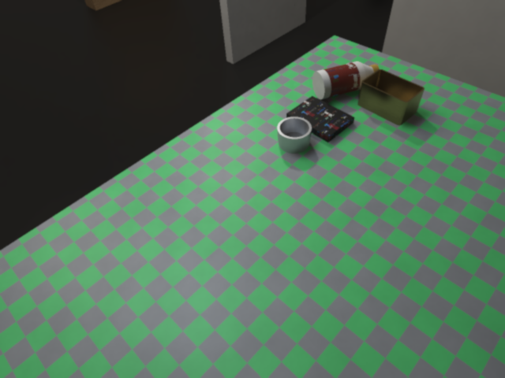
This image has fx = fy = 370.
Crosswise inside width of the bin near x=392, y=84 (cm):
6.0
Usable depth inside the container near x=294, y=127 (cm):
3.3
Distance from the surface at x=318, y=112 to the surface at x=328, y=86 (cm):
6.1
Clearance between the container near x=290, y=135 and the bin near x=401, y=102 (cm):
14.8
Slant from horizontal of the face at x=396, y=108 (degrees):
90
